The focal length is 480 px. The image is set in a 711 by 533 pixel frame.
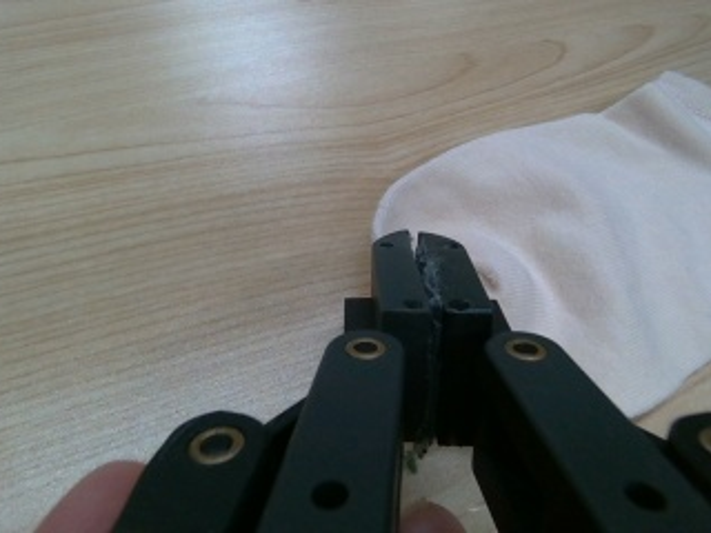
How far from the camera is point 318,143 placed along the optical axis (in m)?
0.144

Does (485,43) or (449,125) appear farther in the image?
(485,43)

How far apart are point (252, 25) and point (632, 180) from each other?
0.137 meters

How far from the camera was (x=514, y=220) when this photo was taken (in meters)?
0.125

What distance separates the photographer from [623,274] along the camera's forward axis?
116 mm

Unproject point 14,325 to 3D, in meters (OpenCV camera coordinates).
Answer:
(-0.074, 0.013, 0.106)

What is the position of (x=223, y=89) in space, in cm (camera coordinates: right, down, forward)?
(-4.1, -5.5, 15.1)

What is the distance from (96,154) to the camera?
0.435 ft

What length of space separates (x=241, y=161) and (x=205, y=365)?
2.36 inches

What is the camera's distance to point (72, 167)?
0.129 m

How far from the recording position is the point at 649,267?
122 millimetres

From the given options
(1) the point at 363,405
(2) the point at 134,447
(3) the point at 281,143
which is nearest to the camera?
(1) the point at 363,405

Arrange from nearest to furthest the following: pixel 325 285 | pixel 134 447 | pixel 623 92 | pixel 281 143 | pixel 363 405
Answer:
1. pixel 363 405
2. pixel 134 447
3. pixel 325 285
4. pixel 281 143
5. pixel 623 92

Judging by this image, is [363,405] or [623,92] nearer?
[363,405]

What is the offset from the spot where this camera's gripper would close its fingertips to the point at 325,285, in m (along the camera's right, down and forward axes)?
(-0.020, -0.003, 0.007)

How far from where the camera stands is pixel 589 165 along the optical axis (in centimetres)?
14.6

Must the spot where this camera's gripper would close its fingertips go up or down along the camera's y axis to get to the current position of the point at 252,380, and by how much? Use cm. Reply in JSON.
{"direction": "down", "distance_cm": 1.8}

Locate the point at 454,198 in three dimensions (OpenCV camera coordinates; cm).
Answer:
(2.6, -1.8, 12.7)

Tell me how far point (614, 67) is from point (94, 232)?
0.189m

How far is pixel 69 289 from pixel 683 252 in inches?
6.17

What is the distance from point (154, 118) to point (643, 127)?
0.528ft

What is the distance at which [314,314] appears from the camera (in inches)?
4.57

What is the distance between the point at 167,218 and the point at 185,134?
0.030 meters

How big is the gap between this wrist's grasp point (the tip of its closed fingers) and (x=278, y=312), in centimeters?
3.1

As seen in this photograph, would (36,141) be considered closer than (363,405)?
No

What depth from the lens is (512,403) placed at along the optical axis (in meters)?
0.064

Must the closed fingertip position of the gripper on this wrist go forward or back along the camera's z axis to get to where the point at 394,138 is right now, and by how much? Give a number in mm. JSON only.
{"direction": "forward", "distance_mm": 36}
